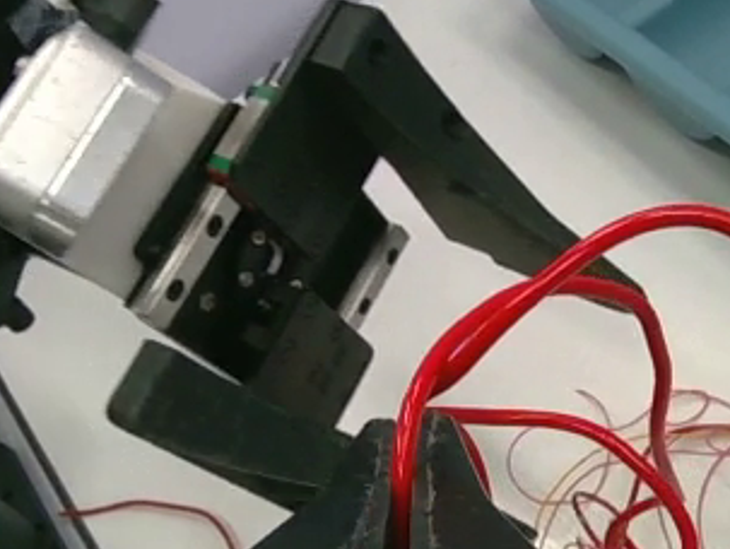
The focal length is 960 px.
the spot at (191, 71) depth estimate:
82.3 cm
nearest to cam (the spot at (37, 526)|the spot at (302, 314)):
the spot at (302, 314)
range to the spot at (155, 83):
21.1 cm
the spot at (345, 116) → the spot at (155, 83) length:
7.1 cm
